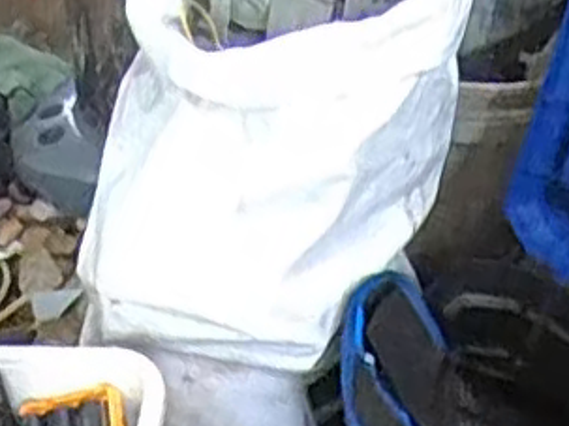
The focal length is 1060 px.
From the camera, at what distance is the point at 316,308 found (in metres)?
0.784

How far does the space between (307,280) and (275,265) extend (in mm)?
29

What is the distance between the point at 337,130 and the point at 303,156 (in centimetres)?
2.9

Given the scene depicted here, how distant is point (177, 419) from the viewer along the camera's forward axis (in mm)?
865

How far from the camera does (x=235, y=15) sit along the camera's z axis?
834mm

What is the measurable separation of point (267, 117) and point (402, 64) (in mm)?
98

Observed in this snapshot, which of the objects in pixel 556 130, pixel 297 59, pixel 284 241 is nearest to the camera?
pixel 297 59

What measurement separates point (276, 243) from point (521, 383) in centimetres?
24.1

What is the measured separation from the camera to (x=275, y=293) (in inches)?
30.21

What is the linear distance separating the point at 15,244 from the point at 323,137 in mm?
616

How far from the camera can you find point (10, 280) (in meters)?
1.186

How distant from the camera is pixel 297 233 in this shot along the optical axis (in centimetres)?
74.7

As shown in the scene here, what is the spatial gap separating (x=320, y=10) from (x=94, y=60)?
1.658 ft

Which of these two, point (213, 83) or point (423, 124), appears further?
point (423, 124)

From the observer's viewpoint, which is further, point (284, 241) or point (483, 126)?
point (483, 126)

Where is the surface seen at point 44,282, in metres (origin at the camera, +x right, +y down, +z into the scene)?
(-0.273, 0.079, 1.198)

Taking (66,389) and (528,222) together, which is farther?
(528,222)

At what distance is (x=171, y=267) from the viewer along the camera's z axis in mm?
774

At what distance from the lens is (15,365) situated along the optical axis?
0.723 meters

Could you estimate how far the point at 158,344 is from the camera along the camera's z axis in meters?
0.807

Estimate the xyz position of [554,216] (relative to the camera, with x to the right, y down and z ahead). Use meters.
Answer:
(0.220, 0.003, 0.864)

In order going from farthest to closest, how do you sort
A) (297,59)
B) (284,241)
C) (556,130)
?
(556,130), (284,241), (297,59)

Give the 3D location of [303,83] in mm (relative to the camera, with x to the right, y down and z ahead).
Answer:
(12, -81, 672)
